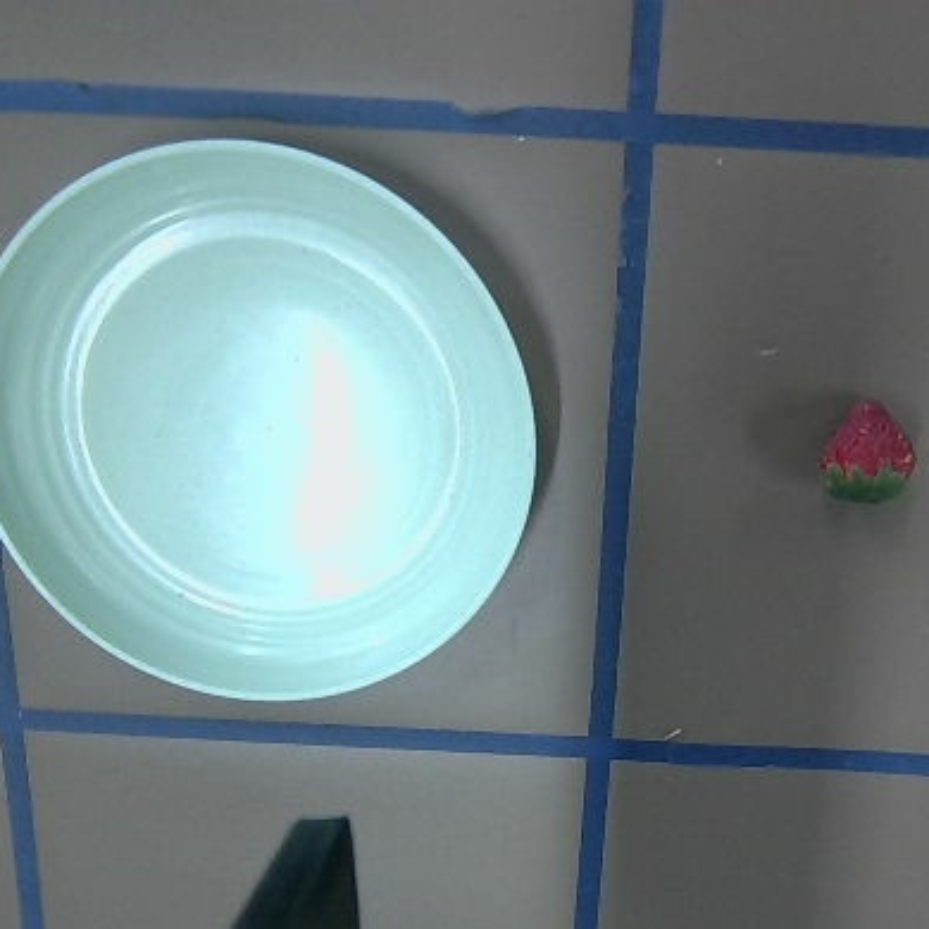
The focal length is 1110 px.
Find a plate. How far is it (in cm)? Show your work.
Pixel: (251, 427)
Edges: (60, 195), (437, 647)
Size in pixels = √((437 - 60)² + (647 - 195)²) = 589 px
True size ≈ 19.7 cm
Depth = focal length · true size / size in pixels = 1110 · 19.7 / 589 = 37.1 cm
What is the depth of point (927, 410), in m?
0.41
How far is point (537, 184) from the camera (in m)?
0.38
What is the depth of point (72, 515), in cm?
41.0
